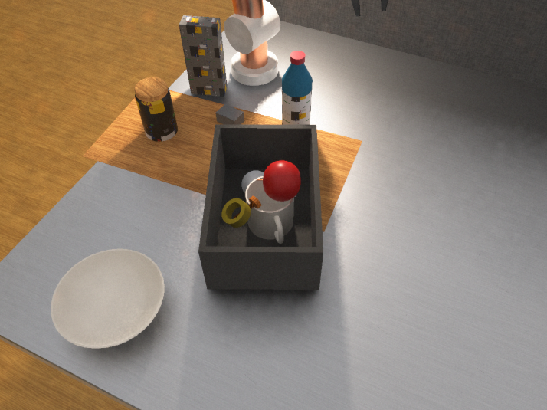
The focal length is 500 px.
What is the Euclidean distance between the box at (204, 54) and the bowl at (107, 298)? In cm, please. 58.2
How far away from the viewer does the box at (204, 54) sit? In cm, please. 114.7
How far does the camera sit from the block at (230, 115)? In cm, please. 115.1
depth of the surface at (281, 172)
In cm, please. 86.9
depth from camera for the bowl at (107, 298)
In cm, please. 89.0
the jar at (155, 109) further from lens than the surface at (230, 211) Yes
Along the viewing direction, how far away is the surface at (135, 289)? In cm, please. 90.0
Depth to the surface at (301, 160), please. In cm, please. 105.7
